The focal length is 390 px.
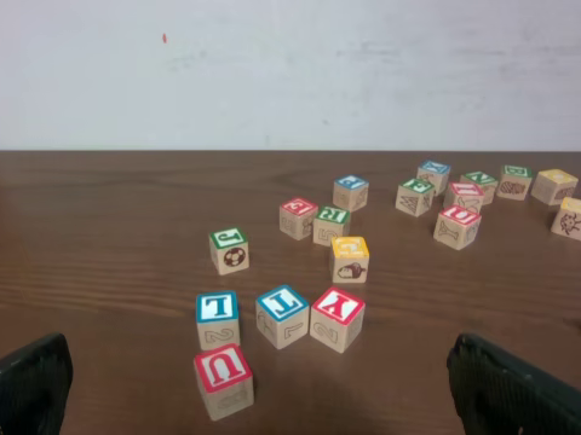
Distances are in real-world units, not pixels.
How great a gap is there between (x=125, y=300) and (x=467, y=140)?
0.528 m

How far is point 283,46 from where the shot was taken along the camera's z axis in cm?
54.4

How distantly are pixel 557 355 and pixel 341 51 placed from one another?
0.429 metres

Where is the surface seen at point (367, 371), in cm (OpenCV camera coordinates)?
(5.3, 10.9, 28.2)

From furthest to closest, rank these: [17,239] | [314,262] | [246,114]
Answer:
[246,114] → [17,239] → [314,262]

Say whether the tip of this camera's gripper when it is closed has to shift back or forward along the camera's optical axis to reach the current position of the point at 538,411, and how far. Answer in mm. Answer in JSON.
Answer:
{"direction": "back", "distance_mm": 25}

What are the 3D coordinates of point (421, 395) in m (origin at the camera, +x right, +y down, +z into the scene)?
(0.086, 0.118, 0.267)

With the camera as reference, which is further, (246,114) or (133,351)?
(246,114)

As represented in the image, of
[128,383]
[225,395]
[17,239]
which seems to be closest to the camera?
[225,395]

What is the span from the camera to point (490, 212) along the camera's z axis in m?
0.468

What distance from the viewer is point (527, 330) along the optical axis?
1.043 ft

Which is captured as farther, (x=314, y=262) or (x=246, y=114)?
(x=246, y=114)

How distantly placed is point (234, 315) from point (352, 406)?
99 millimetres

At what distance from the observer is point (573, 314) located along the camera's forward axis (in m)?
0.333

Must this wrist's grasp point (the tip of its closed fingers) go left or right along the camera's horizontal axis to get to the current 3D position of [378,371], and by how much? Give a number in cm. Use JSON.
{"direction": "right", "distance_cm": 7.0}

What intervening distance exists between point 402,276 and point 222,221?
0.201 meters

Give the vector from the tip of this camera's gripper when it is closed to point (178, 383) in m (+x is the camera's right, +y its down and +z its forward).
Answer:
(-0.069, 0.082, 0.173)

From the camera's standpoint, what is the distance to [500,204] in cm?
48.1

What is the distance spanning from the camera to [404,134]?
1.990 feet

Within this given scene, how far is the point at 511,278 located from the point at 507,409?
332 mm

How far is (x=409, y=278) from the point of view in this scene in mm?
367

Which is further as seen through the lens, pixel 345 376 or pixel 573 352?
pixel 573 352

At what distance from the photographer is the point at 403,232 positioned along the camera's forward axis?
1.410ft

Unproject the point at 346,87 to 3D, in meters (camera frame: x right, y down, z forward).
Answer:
(0.079, -0.186, 0.571)

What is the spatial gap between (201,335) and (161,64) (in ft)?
1.422

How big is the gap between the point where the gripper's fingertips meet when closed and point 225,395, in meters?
0.165

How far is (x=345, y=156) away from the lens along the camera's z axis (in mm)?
598
